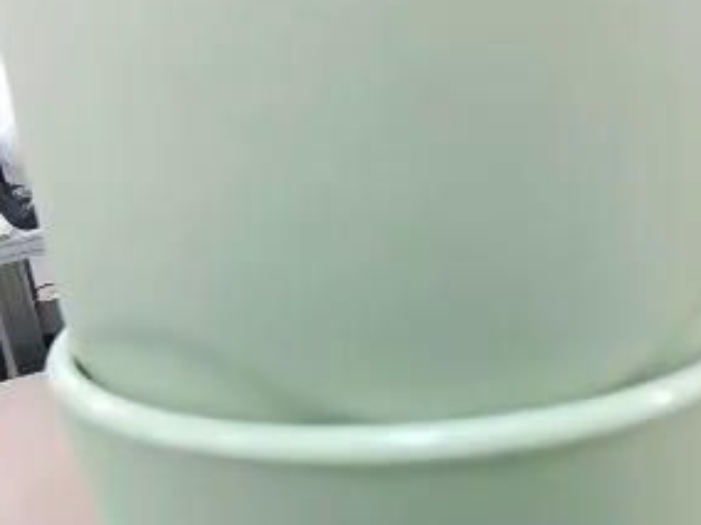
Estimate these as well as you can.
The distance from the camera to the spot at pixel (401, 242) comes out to 0.064 m.
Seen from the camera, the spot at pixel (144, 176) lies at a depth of 0.068 m.
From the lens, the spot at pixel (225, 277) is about 0.068 m away.
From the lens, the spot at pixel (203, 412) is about 0.072 m away.
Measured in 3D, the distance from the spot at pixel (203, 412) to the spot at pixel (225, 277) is 0.013 m.
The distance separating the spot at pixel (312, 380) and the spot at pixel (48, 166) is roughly 0.031 m.
